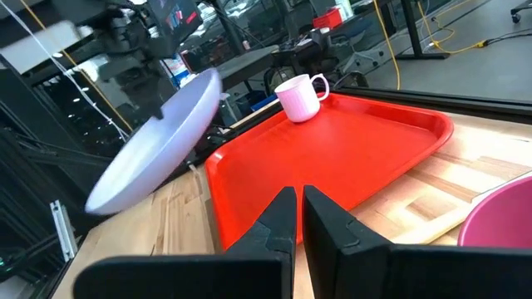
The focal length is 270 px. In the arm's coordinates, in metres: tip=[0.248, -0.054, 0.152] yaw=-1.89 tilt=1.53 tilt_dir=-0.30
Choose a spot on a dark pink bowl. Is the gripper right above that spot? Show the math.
Dark pink bowl: at (497, 224)
Going straight down, the gripper lands: below the image
Offset right in the image ≈ 0.099 m
Offset up in the image ≈ 0.052 m
Image right, in the arm's axes = (cos(yaw), sin(yaw)) = (cos(-1.89), sin(-1.89)) = (-0.314, -0.949)
Image up, in the arm's axes = (-sin(yaw), cos(yaw)) = (0.949, -0.314)
Move = offset right * image right + offset up * image up = 0.099 * (-0.314, -0.949) + 0.052 * (0.949, -0.314) = (0.018, -0.110) m
Target = tip + move = (0.248, -0.054) + (0.018, -0.110) = (0.266, -0.164) m
Length of the move = sqrt(0.018^2 + (-0.110)^2) = 0.111 m
Lined up (within 0.02 m)? 0.111 >= 0.02, so no
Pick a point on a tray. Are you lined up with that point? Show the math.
Tray: at (346, 152)
Going straight down, the gripper lands: below the image
Offset right in the image ≈ 0.046 m
Offset up in the image ≈ 0.323 m
Image right, in the arm's axes = (cos(yaw), sin(yaw)) = (cos(-1.89), sin(-1.89)) = (-0.314, -0.949)
Image up, in the arm's axes = (-sin(yaw), cos(yaw)) = (0.949, -0.314)
Move = offset right * image right + offset up * image up = 0.046 * (-0.314, -0.949) + 0.323 * (0.949, -0.314) = (0.292, -0.145) m
Target = tip + move = (0.248, -0.054) + (0.292, -0.145) = (0.540, -0.199) m
Length of the move = sqrt(0.292^2 + (-0.145)^2) = 0.326 m
Lined up (within 0.02 m)? 0.326 >= 0.02, so no
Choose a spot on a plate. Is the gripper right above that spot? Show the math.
Plate: at (119, 196)
Going straight down, the gripper lands: below the image
Offset right in the image ≈ -0.206 m
Offset up in the image ≈ 0.159 m
Image right, in the arm's axes = (cos(yaw), sin(yaw)) = (cos(-1.89), sin(-1.89)) = (-0.314, -0.949)
Image up, in the arm's axes = (-sin(yaw), cos(yaw)) = (0.949, -0.314)
Move = offset right * image right + offset up * image up = -0.206 * (-0.314, -0.949) + 0.159 * (0.949, -0.314) = (0.216, 0.146) m
Target = tip + move = (0.248, -0.054) + (0.216, 0.146) = (0.464, 0.092) m
Length of the move = sqrt(0.216^2 + 0.146^2) = 0.261 m
Lined up (within 0.02 m)? 0.261 >= 0.02, so no
